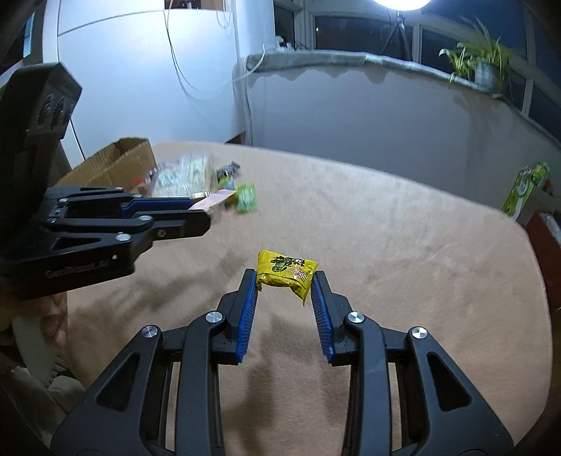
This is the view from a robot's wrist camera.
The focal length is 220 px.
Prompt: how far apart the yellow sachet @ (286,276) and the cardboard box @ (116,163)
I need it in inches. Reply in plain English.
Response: Between the yellow sachet @ (286,276) and the cardboard box @ (116,163), the distance is 13.0 inches.

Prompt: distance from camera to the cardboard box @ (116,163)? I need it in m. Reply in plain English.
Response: The cardboard box @ (116,163) is at a depth of 0.262 metres.

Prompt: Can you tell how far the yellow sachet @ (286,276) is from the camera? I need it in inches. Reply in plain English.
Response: The range from the camera to the yellow sachet @ (286,276) is 4.3 inches.

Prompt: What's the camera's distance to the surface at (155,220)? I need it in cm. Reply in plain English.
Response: Looking through the camera, the surface at (155,220) is about 12.3 centimetres away.

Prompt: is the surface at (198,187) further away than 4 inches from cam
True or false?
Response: True

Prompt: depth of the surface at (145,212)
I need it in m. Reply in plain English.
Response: The depth of the surface at (145,212) is 0.120 metres.

